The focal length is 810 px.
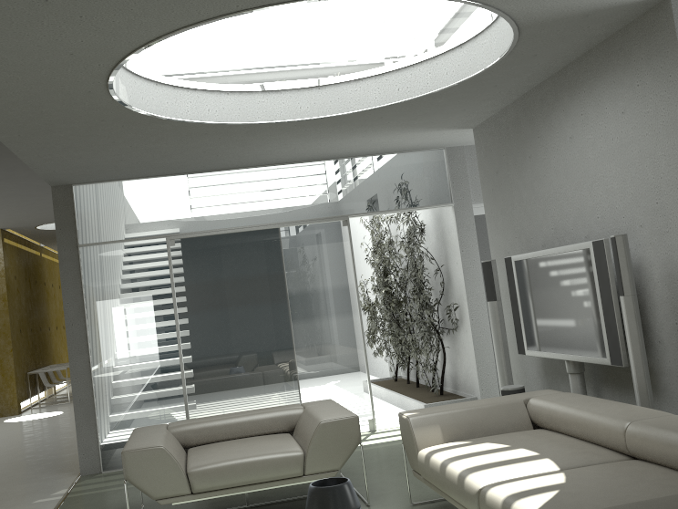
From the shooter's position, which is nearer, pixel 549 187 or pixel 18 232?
pixel 549 187

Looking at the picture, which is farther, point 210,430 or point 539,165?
point 539,165

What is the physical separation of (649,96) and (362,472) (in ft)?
11.0

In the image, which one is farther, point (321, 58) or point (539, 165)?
point (539, 165)

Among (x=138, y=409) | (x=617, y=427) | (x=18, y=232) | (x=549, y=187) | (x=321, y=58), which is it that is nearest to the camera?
(x=617, y=427)

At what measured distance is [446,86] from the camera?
18.7ft

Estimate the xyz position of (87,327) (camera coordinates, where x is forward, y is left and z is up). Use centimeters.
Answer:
(751, 235, -68)

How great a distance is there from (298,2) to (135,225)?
4.43 meters

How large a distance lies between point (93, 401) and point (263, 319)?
175 centimetres

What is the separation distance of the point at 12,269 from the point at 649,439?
13446mm

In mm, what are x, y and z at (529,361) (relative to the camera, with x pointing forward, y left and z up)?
(6842, -1592, -896)

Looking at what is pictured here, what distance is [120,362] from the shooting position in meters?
7.55

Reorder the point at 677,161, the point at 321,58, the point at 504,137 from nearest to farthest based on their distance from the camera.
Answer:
the point at 677,161 → the point at 321,58 → the point at 504,137

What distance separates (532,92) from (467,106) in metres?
0.54

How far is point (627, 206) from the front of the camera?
199 inches

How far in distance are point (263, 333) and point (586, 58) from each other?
3962 mm

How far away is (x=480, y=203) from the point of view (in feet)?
27.6

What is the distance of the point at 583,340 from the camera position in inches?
210

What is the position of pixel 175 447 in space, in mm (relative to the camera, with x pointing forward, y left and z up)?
(5261, 1064, -1253)

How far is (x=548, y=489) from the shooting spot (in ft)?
11.1

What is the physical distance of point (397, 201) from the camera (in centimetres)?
814

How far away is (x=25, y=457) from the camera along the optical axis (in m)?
8.99

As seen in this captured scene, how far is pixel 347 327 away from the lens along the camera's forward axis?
7912 millimetres
